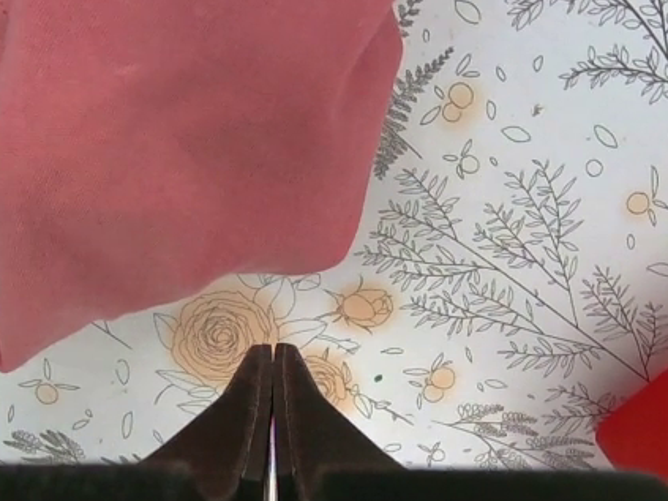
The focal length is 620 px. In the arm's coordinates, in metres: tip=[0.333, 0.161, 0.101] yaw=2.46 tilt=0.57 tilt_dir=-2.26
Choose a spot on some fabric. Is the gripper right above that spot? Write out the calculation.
Fabric: at (213, 30)
Going straight down, the gripper lands at: (276, 260)
Error right in the image ≈ -0.015 m
Error up in the image ≈ 0.075 m
Image right, in the arm's axes = (cos(yaw), sin(yaw)) = (cos(2.46), sin(2.46)) = (-0.777, 0.630)
Image up, in the arm's axes = (-sin(yaw), cos(yaw)) = (-0.630, -0.777)
Move = error right × image right + error up × image up = -0.015 × (-0.777, 0.630) + 0.075 × (-0.630, -0.777) = (-0.036, -0.068) m
Target = tip + move = (0.333, 0.161) + (-0.036, -0.068) = (0.297, 0.093) m
Length of the move = √((-0.036)² + (-0.068)²) = 0.077 m
Lined up (within 0.02 m)? 0.077 ≥ 0.02, so no
